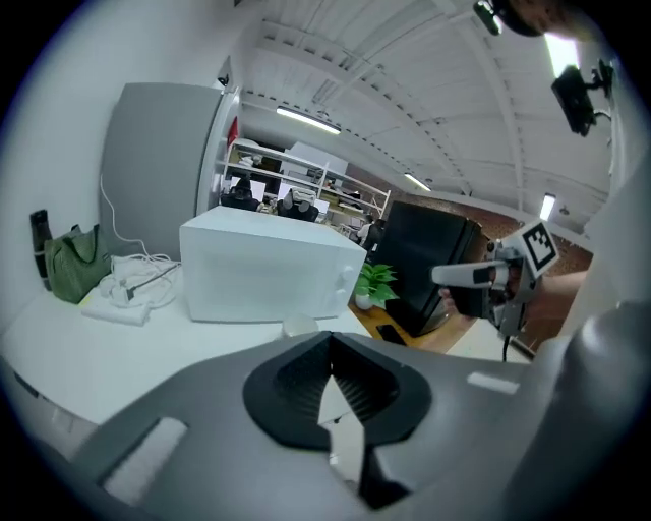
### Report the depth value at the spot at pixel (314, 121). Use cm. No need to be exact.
approximately 210 cm

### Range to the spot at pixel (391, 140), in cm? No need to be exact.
approximately 274 cm

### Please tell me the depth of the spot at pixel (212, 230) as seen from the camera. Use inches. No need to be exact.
approximately 10 in

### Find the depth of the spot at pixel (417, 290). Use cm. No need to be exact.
approximately 53 cm

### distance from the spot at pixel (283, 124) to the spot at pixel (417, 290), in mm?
approximately 4168 mm

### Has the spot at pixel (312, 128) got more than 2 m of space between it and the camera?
yes

